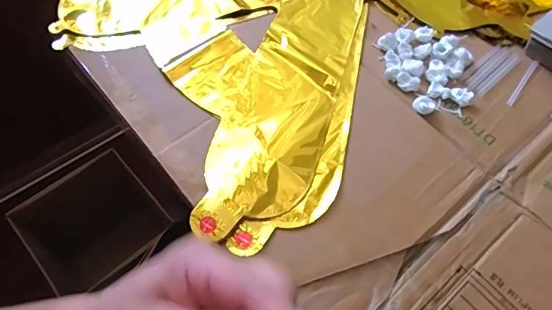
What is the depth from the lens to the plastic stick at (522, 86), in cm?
48.7
